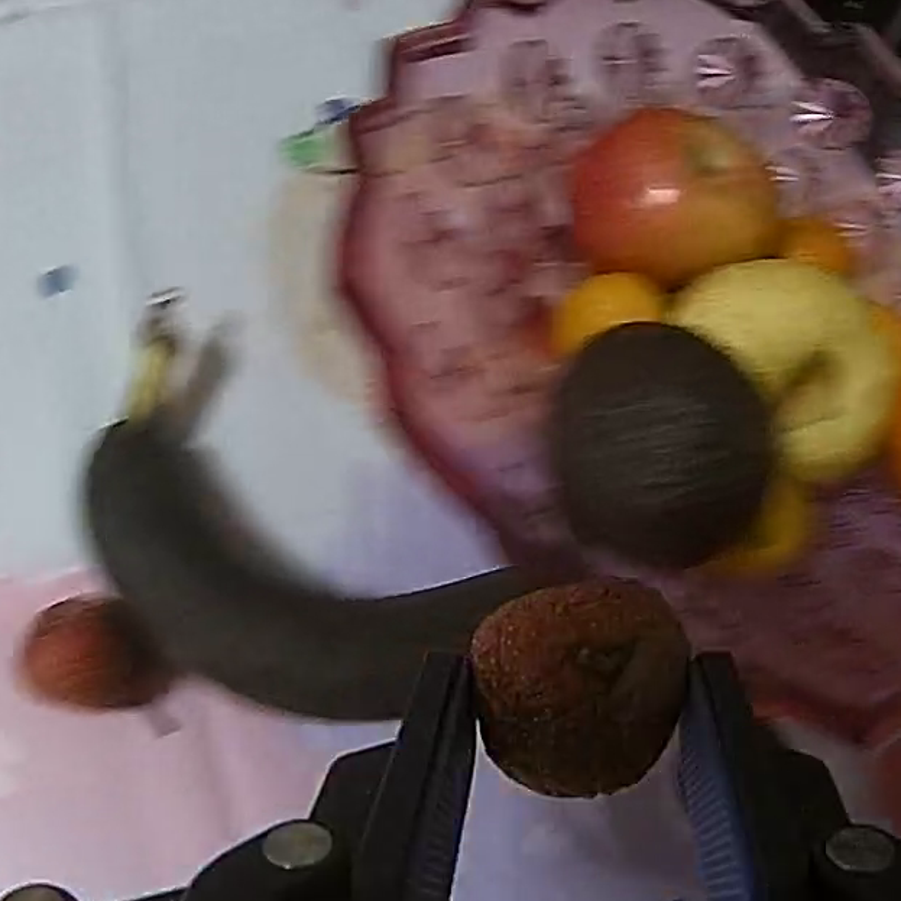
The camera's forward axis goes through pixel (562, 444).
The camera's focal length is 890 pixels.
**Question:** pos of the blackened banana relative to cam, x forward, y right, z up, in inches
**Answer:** (8.3, -3.4, -0.9)

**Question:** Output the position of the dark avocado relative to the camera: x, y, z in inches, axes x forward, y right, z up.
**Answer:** (7.4, 0.8, 0.1)

